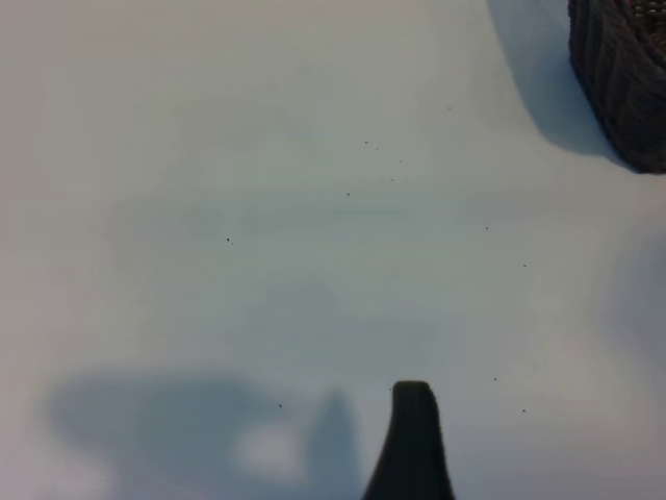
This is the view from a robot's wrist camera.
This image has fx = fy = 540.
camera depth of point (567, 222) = 15.5 in
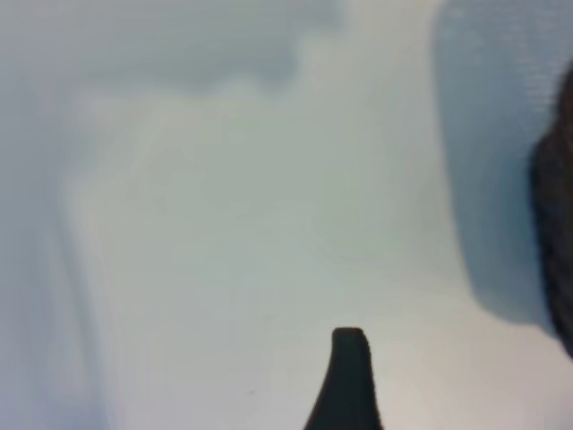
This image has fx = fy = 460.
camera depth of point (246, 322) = 12.8 in
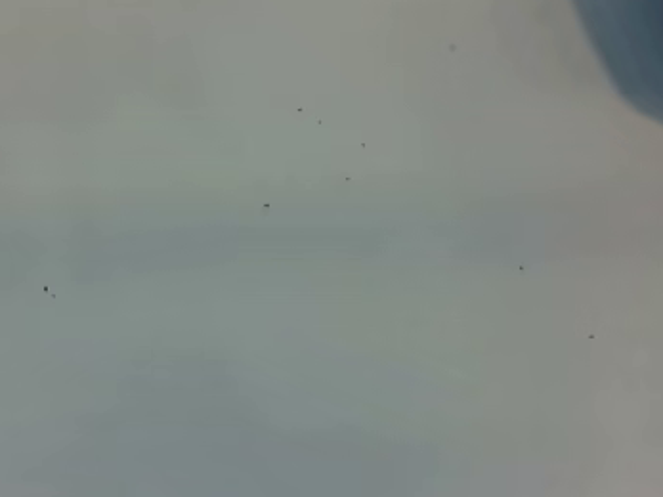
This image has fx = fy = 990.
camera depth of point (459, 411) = 14.2 in
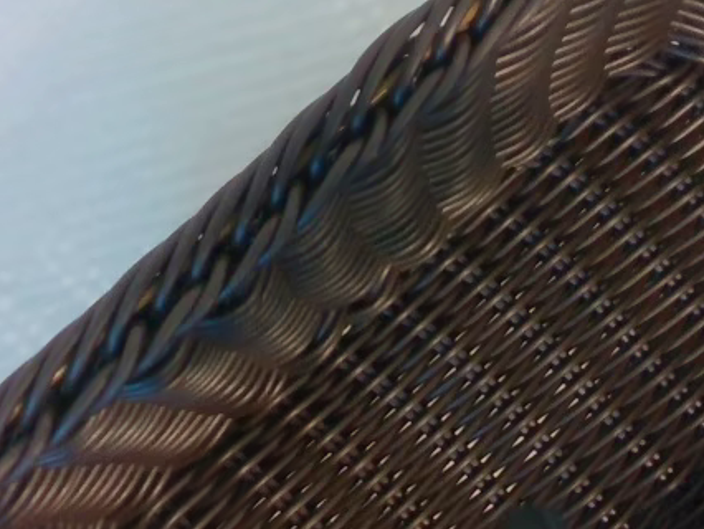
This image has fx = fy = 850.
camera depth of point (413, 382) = 11.3 in
